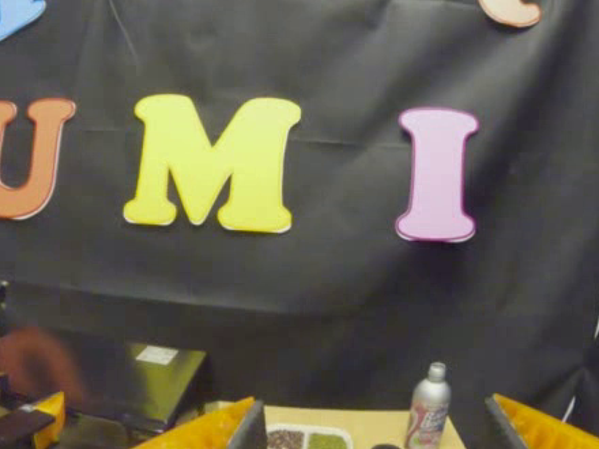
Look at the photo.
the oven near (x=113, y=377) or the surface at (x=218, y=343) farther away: surface at (x=218, y=343)
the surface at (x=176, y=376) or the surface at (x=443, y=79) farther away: surface at (x=443, y=79)
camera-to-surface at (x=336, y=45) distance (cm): 85
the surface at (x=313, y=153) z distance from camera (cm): 86
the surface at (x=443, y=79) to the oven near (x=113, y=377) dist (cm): 87
